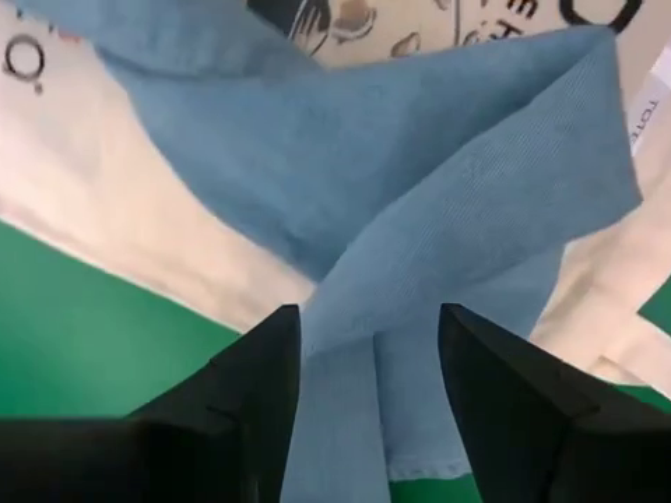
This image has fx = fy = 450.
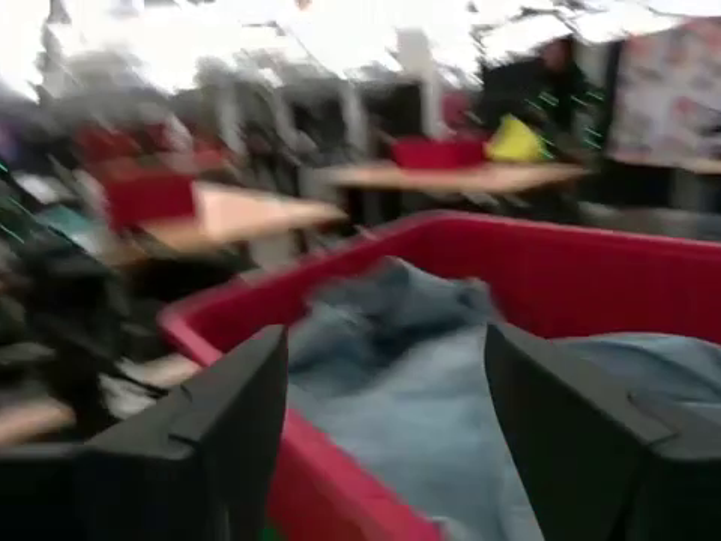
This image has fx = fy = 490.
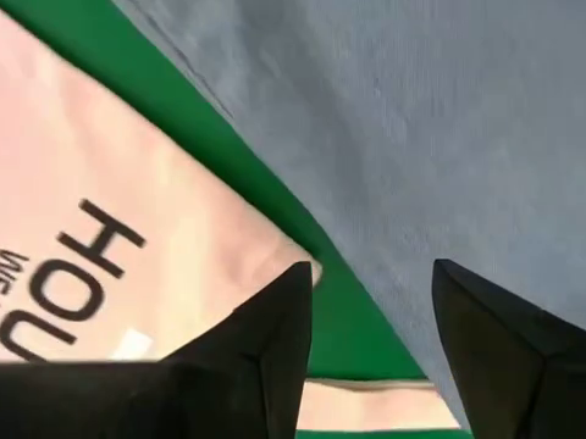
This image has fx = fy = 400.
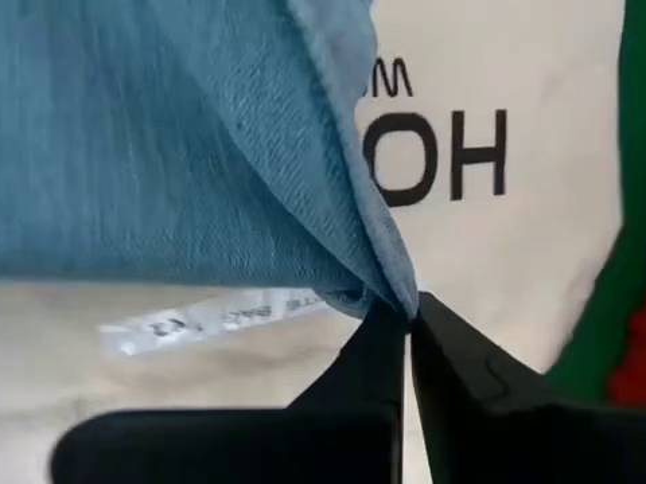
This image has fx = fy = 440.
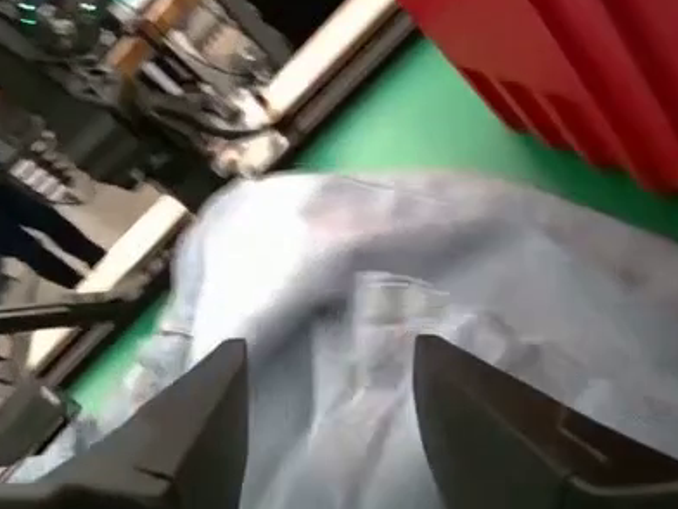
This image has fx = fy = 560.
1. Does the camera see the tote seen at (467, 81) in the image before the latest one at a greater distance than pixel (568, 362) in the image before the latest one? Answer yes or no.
no
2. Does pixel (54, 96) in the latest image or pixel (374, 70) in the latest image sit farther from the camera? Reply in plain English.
Probably pixel (374, 70) in the latest image.
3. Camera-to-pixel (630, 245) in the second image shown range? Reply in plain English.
Close to 526 mm.
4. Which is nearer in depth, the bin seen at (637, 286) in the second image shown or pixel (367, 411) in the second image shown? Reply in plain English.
Pixel (367, 411) in the second image shown is closer.
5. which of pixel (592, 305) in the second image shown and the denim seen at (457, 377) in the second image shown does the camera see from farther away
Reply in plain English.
Pixel (592, 305) in the second image shown is the more distant one.
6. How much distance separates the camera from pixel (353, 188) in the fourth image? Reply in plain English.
Depth: 119 mm.
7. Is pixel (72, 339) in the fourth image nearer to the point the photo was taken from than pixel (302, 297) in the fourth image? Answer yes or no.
yes
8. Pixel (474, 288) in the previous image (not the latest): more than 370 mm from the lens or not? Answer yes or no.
no
